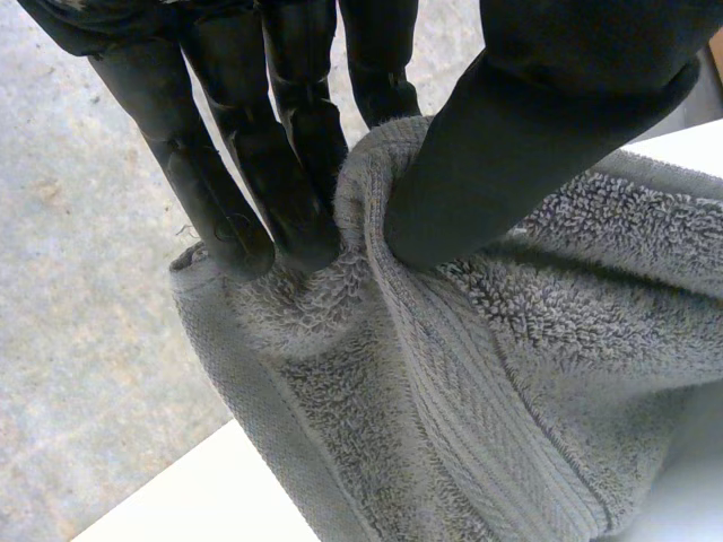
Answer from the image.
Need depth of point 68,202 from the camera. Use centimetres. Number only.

59.1

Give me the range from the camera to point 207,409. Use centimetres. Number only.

66.5

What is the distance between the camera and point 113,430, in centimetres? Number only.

61.5

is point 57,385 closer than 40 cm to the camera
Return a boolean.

False

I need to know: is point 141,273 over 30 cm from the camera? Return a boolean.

True

